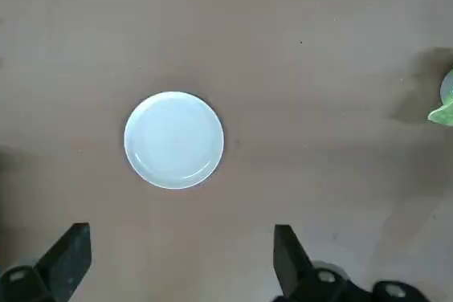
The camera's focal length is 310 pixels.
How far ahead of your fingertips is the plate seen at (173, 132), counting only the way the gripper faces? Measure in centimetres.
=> 43.0
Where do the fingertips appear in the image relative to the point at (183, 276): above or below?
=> above
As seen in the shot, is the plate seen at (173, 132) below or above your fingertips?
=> above
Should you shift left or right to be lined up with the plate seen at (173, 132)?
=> left
